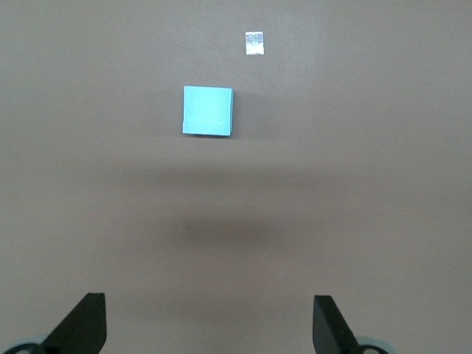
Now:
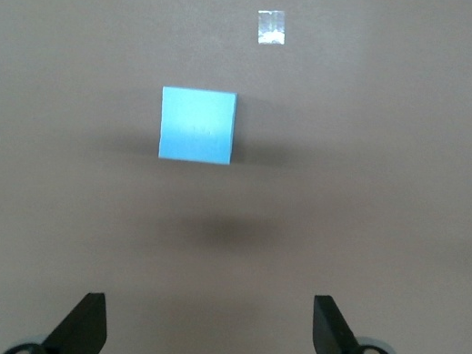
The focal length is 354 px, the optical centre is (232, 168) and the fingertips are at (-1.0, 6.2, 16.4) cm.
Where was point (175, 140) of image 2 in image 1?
[193, 121]
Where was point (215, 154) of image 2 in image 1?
[220, 130]
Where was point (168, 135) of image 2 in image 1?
[188, 117]
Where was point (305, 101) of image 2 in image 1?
[281, 93]
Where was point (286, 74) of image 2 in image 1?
[266, 74]
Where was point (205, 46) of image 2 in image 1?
[209, 59]
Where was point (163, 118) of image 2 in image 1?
[184, 106]
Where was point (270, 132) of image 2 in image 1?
[258, 116]
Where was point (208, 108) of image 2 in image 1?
[214, 99]
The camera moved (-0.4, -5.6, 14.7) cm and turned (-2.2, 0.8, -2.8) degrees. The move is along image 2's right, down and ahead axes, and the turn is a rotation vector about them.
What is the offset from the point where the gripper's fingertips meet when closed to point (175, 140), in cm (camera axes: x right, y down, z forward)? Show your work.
Same point in image 1: (193, 121)
Lens distortion: small
Without the rotation = (193, 121) rotated by (2.2, -0.8, 2.8) degrees = (190, 105)
Shift in y = 105 - 140 = -35 px
Pixels from centre = 105 - 168 = -63 px
Depth = (focal length * move down - pixels from centre * move ahead) / shift = (354 * (-5.6) - (-63) * 14.7) / (-35) = (-1982.4 - (-926.1)) / (-35) = -1056.3 / (-35) = 30.2 cm
Right of the camera = (x - centre x) * depth / focal length = (175 - 232) * 30.2 / 354 = -4.9 cm
Down from the camera = (y - centre y) * depth / focal length = (140 - 168) * 30.2 / 354 = -2.4 cm
From the fingertips = (right, down, depth) - fingertips = (-4.9, -2.4, 30.2) - (-1.0, 6.2, 16.4) = (-3.9, -8.6, 13.8) cm
Between the fingers? no
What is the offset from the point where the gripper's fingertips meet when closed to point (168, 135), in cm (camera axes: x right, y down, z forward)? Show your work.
Same point in image 1: (188, 117)
Lens distortion: small
Without the rotation = (188, 117) rotated by (2.2, -0.8, 2.8) degrees = (186, 101)
Shift in y = 101 - 135 = -34 px
Pixels from centre = 101 - 168 = -67 px
Depth = (focal length * move down - pixels from centre * move ahead) / shift = (354 * (-5.6) - (-67) * 14.7) / (-34) = (-1982.4 - (-984.9)) / (-34) = -997.5 / (-34) = 29.3 cm
Right of the camera = (x - centre x) * depth / focal length = (168 - 232) * 29.3 / 354 = -5.3 cm
Down from the camera = (y - centre y) * depth / focal length = (135 - 168) * 29.3 / 354 = -2.7 cm
From the fingertips = (right, down, depth) - fingertips = (-5.3, -2.7, 29.3) - (-1.0, 6.2, 16.4) = (-4.3, -8.9, 12.9) cm
Between the fingers? no
